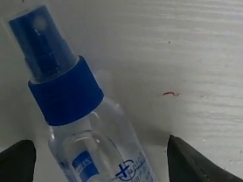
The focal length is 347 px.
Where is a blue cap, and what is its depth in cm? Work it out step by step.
Location: (66, 93)
Edges: (27, 13), (79, 118)
Span in pixels = √((79 − 27)² + (118 − 13)²) = 117 px
Actual span ≈ 3.8 cm
Distance = focal length × actual span ÷ span in pixels = 347 × 3.8 ÷ 117 = 11.3 cm
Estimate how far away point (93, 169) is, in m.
0.125
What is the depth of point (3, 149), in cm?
15.5
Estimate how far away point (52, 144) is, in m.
0.127
